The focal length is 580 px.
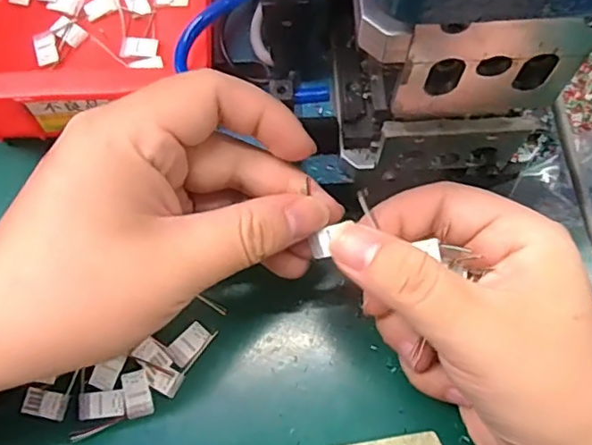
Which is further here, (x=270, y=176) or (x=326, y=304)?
(x=326, y=304)

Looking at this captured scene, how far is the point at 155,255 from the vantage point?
0.615 ft

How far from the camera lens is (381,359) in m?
0.273

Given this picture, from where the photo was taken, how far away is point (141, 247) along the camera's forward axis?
7.31 inches

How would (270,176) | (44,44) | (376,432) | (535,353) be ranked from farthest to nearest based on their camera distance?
(44,44), (376,432), (270,176), (535,353)

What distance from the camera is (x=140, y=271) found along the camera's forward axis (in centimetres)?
18.6

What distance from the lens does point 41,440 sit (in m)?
0.263

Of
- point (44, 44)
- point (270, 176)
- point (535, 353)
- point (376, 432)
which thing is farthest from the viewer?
point (44, 44)

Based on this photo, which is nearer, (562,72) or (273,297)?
(562,72)

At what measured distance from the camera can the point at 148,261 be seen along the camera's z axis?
0.186 meters

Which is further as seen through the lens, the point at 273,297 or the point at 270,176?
the point at 273,297

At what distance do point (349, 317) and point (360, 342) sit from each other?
0.013 m

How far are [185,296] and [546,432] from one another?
0.130 m

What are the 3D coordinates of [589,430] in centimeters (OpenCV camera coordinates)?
(9.8, 6.9, 19.2)

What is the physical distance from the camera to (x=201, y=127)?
0.198m

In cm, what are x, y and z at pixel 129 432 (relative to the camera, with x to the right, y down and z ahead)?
(-7.6, 9.5, 26.3)

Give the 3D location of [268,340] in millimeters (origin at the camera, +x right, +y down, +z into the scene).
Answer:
(-13, 56, 275)

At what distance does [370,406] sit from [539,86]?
15.7 centimetres

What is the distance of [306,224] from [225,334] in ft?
0.281

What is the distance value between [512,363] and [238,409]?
0.131 metres

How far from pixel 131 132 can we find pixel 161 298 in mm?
55

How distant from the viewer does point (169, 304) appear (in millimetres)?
194

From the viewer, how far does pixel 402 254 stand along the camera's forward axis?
196 mm
